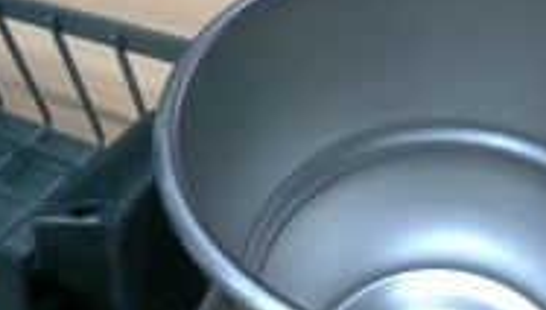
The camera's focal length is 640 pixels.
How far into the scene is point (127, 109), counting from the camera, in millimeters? 336
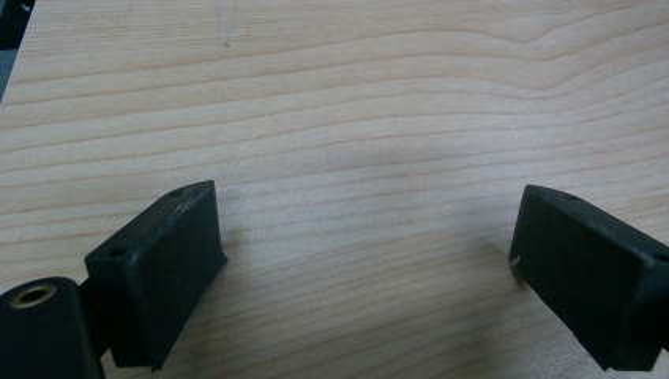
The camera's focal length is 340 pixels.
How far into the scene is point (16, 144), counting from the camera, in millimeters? 117
